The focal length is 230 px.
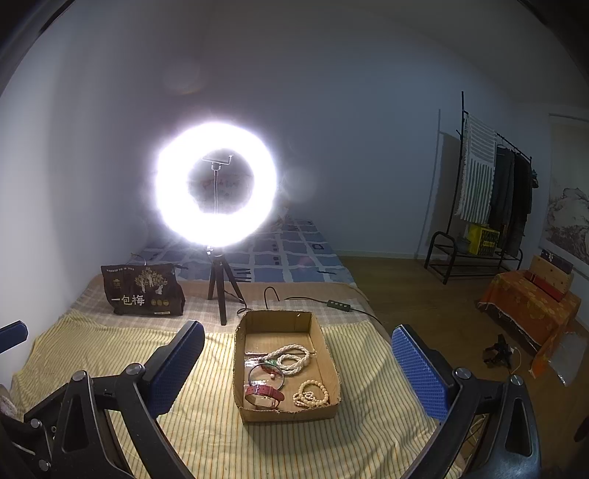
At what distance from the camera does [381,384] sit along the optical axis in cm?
39.0

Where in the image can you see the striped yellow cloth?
(110, 350)

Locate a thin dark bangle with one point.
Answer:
(265, 372)

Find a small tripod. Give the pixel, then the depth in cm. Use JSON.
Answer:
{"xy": [221, 295], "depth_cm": 55.3}

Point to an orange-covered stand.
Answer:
[530, 306]

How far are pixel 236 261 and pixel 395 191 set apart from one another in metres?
1.57

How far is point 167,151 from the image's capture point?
1.260 feet

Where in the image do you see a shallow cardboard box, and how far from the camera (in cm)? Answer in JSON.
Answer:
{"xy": [241, 354], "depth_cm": 42.3}

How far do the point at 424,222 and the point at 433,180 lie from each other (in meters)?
0.43

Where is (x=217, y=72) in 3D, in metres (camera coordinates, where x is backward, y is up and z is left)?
(-1.316, 1.499, 0.649)

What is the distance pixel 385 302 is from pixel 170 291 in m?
1.21

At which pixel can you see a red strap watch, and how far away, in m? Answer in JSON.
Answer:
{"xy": [263, 392], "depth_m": 0.303}

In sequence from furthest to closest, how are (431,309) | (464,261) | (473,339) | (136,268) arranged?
1. (464,261)
2. (431,309)
3. (473,339)
4. (136,268)

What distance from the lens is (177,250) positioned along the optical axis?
3.236 feet

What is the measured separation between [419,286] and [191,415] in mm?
1675

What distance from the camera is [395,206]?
1889 mm

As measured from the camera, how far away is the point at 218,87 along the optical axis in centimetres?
136.9

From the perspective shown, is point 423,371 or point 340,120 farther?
point 340,120

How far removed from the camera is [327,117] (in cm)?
156.6

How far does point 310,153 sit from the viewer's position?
1.66m

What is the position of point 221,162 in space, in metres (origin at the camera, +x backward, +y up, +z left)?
(-0.439, 0.200, 0.163)

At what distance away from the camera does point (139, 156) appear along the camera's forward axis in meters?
0.83

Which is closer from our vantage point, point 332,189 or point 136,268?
point 136,268
